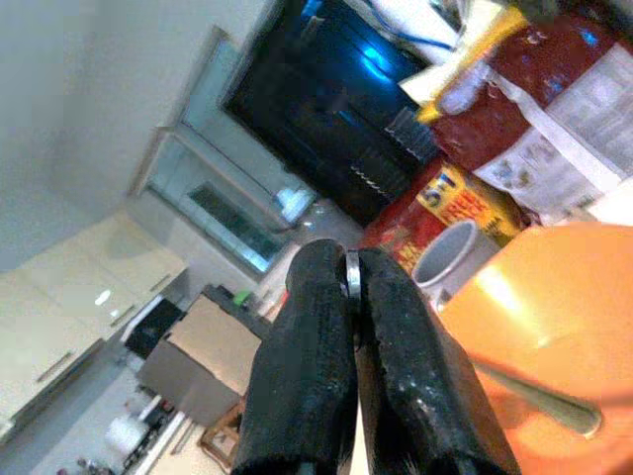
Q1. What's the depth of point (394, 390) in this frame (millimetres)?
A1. 58 millimetres

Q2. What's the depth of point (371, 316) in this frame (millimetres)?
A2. 71 millimetres

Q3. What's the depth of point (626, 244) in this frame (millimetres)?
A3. 222 millimetres

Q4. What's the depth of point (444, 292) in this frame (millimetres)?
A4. 352 millimetres

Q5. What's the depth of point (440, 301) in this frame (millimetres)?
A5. 352 millimetres

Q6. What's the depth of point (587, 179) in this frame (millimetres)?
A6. 361 millimetres

